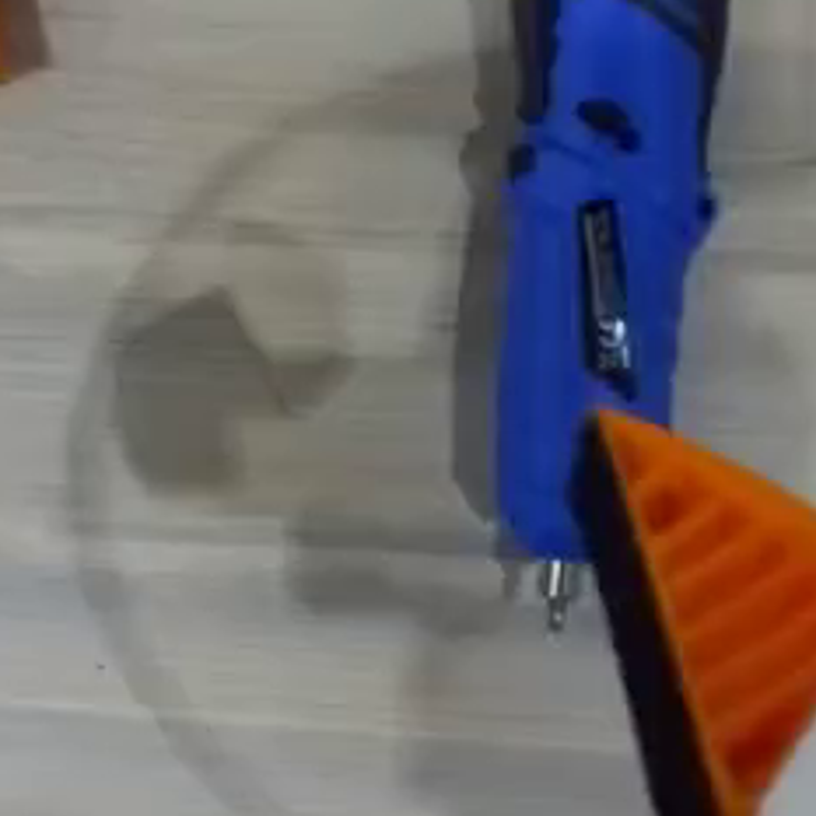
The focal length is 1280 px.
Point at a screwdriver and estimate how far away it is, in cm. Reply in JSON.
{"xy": [607, 148], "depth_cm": 32.0}
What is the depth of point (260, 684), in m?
0.39
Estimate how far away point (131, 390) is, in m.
0.37
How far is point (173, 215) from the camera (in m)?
0.37
